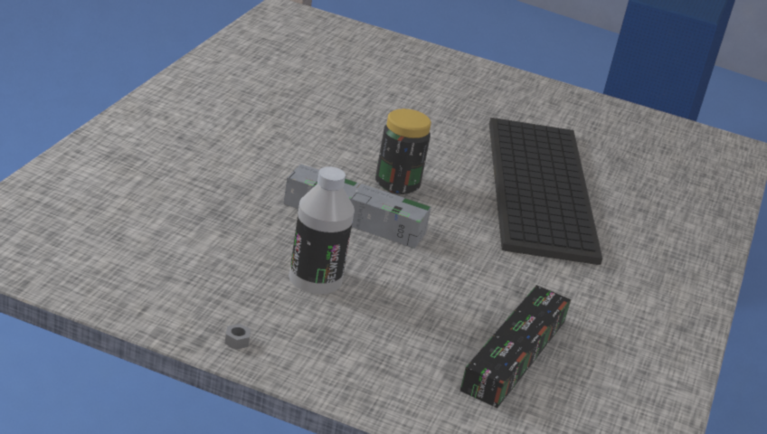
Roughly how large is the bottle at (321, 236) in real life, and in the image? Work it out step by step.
True span ≈ 15.1 cm
Edges: (312, 292), (333, 167)
Apparent span = √((333 - 312)² + (292 - 167)²) = 127 px
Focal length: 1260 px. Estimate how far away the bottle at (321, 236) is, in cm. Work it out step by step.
Distance from the camera = focal length × true span / apparent span = 1260 × 15.1 / 127 = 149.8 cm
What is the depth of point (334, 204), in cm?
142.3
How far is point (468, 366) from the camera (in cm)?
134.2
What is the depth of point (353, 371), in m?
1.361
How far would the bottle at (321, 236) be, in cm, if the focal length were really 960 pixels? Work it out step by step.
Distance from the camera = focal length × true span / apparent span = 960 × 15.1 / 127 = 114.1 cm
